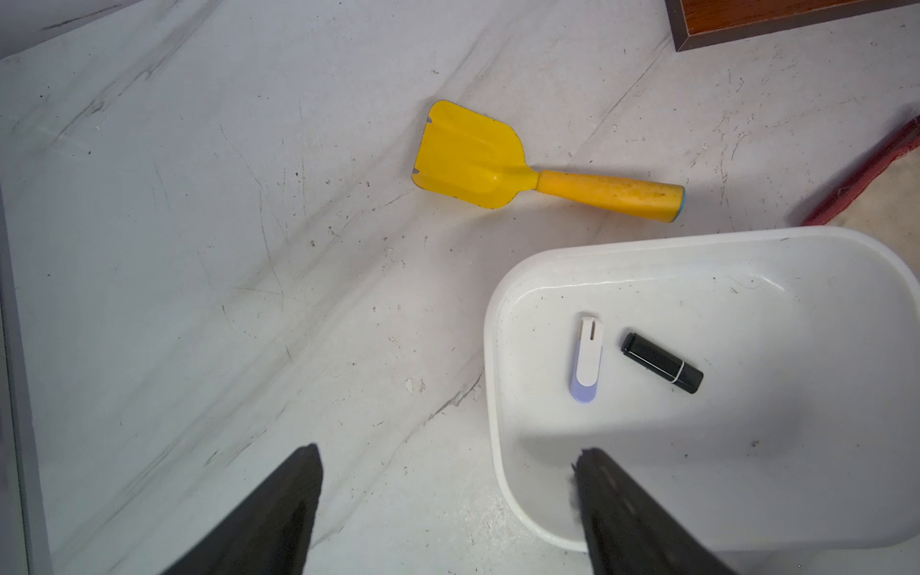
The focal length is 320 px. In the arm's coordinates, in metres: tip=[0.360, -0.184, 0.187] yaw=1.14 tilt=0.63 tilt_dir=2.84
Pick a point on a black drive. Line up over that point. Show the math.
Black drive: pixel (662, 364)
Spot straight below the gripper: (473, 385)
Offset right in the image ≈ 0.141 m
Offset up in the image ≈ 0.017 m
Image right, in the arm's axes = (cos(yaw), sin(yaw)) = (cos(1.14), sin(1.14)) = (0.418, 0.909)
Image up, in the arm's axes = (-sin(yaw), cos(yaw)) = (-0.909, 0.418)
Move = offset right × image right + offset up × image up = 0.141 × (0.418, 0.909) + 0.017 × (-0.909, 0.418) = (0.043, 0.135) m
Target = tip + move = (0.360, -0.184) + (0.043, 0.135) = (0.403, -0.049) m
Length of the move = √(0.043² + 0.135²) = 0.142 m
Lined up already (within 0.02 m)? 0.142 ≥ 0.02, so no
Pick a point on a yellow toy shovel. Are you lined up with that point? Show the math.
Yellow toy shovel: pixel (473, 159)
Spot straight below the gripper: (473, 385)
Offset right in the image ≈ 0.003 m
Offset up in the image ≈ 0.168 m
Image right, in the arm's axes = (cos(yaw), sin(yaw)) = (cos(1.14), sin(1.14)) = (0.418, 0.909)
Image up, in the arm's axes = (-sin(yaw), cos(yaw)) = (-0.909, 0.418)
Move = offset right × image right + offset up × image up = 0.003 × (0.418, 0.909) + 0.168 × (-0.909, 0.418) = (-0.151, 0.073) m
Target = tip + move = (0.360, -0.184) + (-0.151, 0.073) = (0.209, -0.111) m
Length of the move = √((-0.151)² + 0.073²) = 0.168 m
Lined up (within 0.02 m)? 0.168 ≥ 0.02, so no
